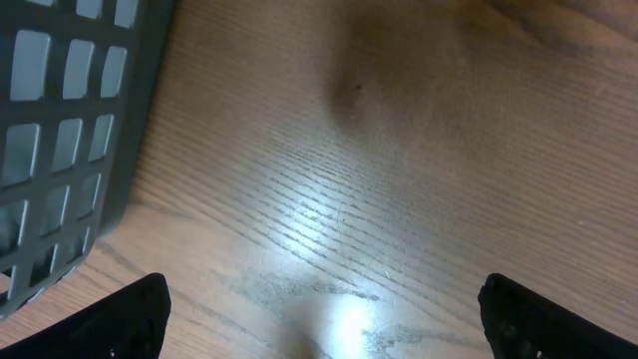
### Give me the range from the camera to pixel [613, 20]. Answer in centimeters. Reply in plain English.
The distance between the lens and pixel [613, 20] is 16.7 cm.

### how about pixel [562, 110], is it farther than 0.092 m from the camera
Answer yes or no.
yes

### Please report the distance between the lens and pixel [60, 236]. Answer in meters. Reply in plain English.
The estimated depth of pixel [60, 236] from the camera is 0.170 m.

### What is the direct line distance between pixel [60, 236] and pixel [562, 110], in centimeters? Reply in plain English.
The straight-line distance between pixel [60, 236] and pixel [562, 110] is 28.3 cm.

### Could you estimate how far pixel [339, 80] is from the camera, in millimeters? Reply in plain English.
Pixel [339, 80] sits 196 mm from the camera.

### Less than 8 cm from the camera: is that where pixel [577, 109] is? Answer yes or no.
no

